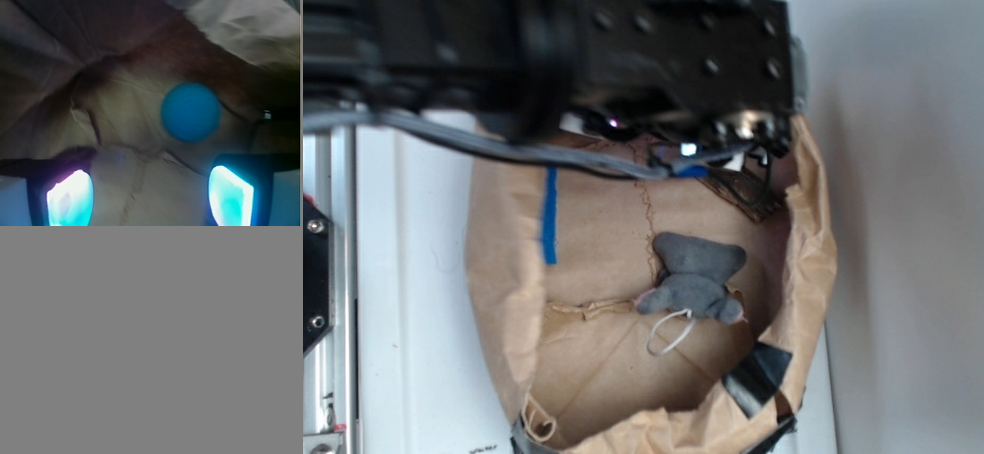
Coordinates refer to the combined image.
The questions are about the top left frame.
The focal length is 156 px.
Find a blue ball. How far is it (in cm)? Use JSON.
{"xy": [190, 112], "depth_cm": 10.4}
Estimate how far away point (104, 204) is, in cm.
11.2
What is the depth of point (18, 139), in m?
0.10
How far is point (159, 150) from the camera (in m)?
0.12
